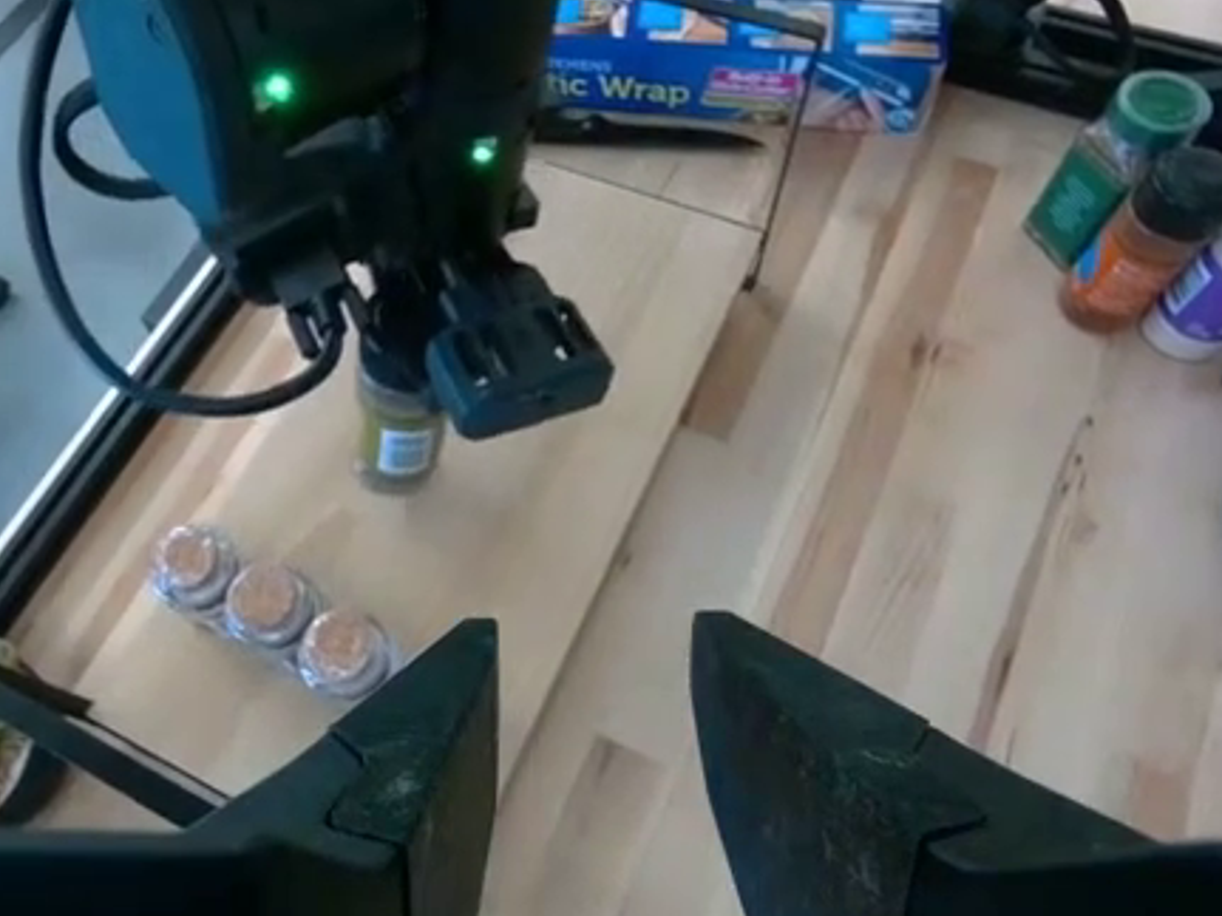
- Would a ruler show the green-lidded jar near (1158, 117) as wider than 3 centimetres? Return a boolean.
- True
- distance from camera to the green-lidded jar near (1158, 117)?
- About 0.469 metres.
